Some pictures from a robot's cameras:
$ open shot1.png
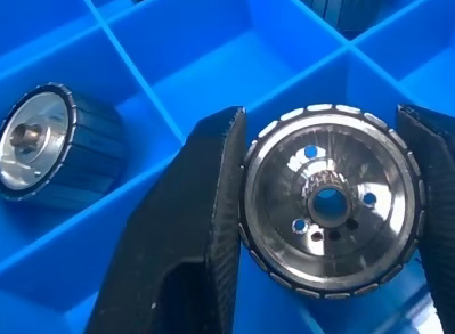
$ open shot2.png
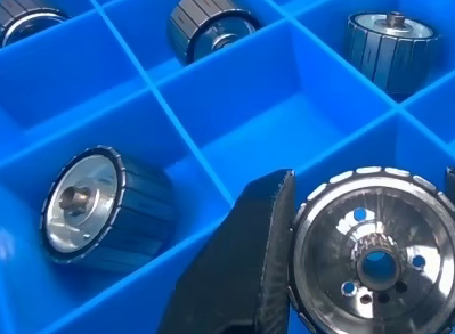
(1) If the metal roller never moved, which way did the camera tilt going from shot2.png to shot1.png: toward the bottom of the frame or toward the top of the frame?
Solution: Toward the bottom of the frame
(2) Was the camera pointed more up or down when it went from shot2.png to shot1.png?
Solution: Down
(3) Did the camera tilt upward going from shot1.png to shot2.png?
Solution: Yes
